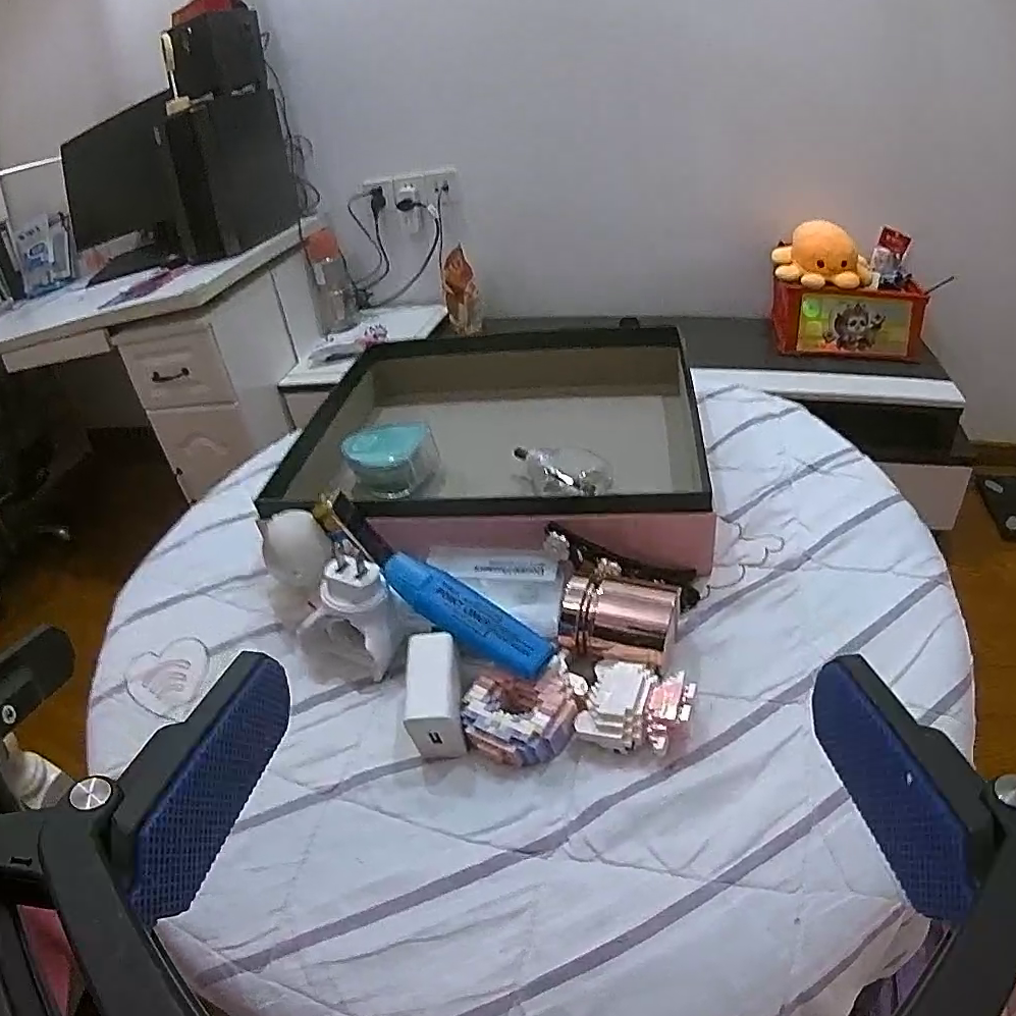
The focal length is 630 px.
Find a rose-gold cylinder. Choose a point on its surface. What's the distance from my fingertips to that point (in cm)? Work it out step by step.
Where the fingertips would meet: pixel (551, 656), depth ≈ 12.9 cm
Rose-gold cylinder: pixel (606, 619), depth ≈ 30.0 cm
Ahead = object depth − fingertip depth = 30.0 − 12.9 = 17.1 cm
Right of the fingertips ≈ 2.9 cm
Down from the fingertips ≈ 3.0 cm
Straight-line distance = √(ahead² + right² + down²) = √(17.1² + 2.9² + 3.0²) = 17.6 cm
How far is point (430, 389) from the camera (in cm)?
56.6
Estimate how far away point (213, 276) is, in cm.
109.2
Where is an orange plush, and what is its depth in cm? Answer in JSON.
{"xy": [821, 255], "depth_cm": 112.1}
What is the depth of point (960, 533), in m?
1.30
